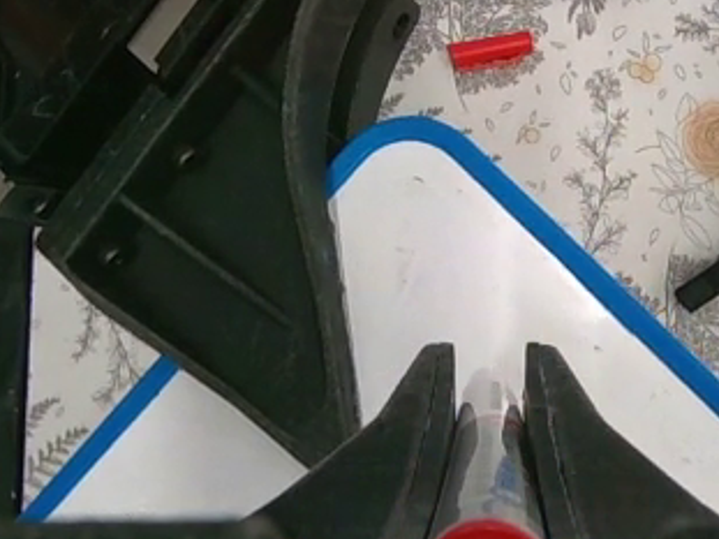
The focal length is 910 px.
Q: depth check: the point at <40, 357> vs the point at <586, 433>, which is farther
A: The point at <40, 357>.
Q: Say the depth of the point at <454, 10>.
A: 45.5 centimeters.
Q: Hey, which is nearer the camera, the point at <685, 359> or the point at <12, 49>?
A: The point at <685, 359>.
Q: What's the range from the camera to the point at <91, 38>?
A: 20.4 centimeters.
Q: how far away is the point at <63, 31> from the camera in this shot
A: 21.6 centimeters.
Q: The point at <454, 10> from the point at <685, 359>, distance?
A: 30.6 centimeters.
